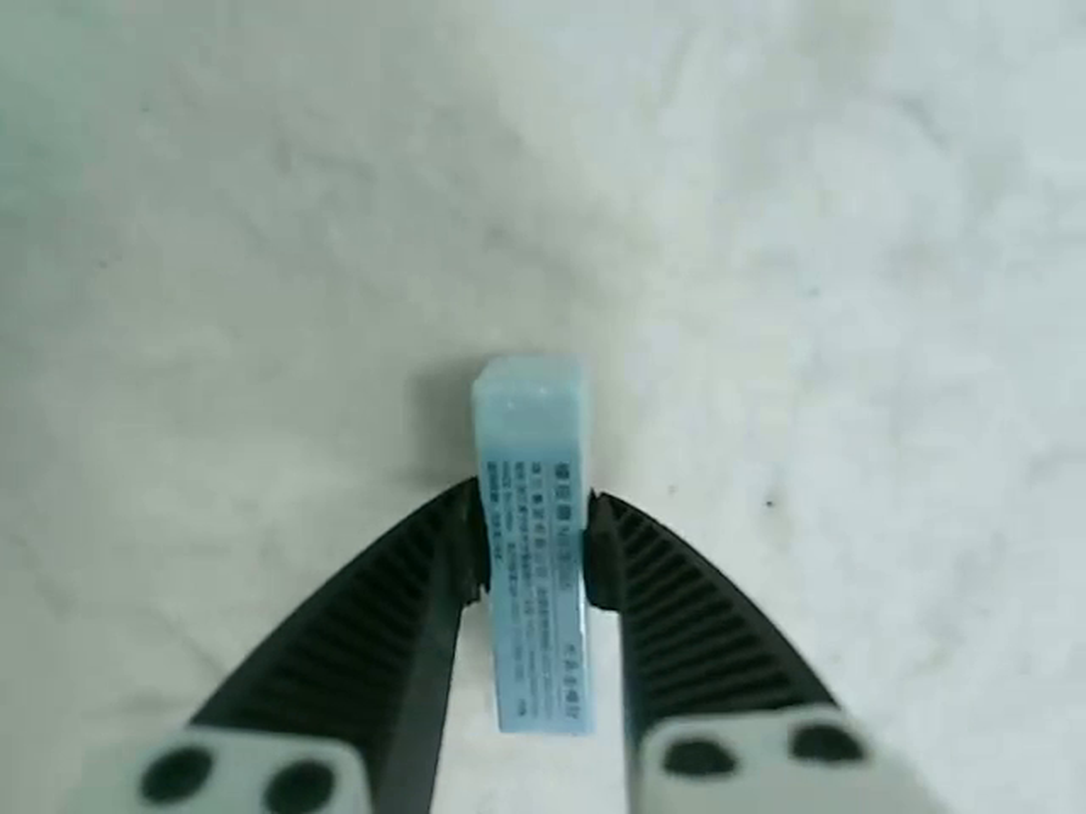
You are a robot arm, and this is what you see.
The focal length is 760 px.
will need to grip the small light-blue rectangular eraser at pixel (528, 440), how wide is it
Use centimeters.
1.5 cm
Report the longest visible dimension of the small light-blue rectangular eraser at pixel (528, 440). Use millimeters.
64 mm
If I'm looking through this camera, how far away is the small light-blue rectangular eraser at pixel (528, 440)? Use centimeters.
11.5 cm
